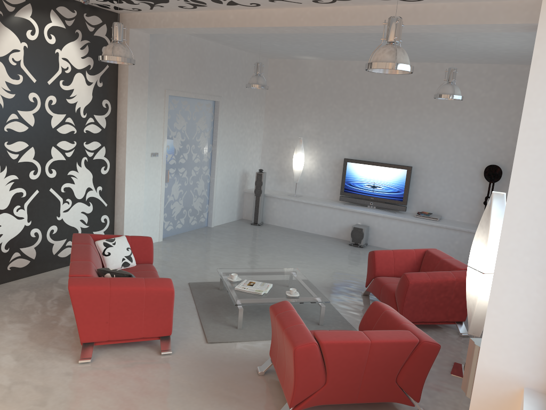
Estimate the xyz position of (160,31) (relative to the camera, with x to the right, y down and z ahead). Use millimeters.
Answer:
(-1572, -2423, 6621)

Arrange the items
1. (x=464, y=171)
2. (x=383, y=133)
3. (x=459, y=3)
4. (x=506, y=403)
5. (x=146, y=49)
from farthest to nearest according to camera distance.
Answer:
(x=383, y=133)
(x=464, y=171)
(x=146, y=49)
(x=459, y=3)
(x=506, y=403)

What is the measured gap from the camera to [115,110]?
685cm

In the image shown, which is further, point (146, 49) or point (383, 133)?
point (383, 133)

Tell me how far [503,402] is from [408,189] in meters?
7.16

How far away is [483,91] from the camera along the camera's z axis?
27.6 ft

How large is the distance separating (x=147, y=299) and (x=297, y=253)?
161 inches

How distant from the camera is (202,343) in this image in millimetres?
4717

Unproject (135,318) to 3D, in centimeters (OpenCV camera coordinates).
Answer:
(-127, 105, 437)

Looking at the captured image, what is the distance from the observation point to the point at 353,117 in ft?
31.5

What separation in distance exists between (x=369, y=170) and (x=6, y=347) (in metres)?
6.93

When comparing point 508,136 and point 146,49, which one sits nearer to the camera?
point 146,49

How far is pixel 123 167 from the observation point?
6.95 m

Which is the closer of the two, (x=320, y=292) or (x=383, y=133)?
(x=320, y=292)

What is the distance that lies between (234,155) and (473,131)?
4.60m

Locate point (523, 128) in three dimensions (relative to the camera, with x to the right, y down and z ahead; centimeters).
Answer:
(104, -32, 197)

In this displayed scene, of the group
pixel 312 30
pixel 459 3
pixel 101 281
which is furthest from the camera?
pixel 312 30

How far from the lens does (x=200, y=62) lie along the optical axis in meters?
8.33

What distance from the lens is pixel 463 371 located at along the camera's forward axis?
4.59m

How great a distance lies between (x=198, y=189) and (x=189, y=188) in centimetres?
28

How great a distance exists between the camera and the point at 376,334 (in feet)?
11.7

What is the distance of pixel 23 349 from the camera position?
4.32 m

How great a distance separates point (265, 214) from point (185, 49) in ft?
12.6
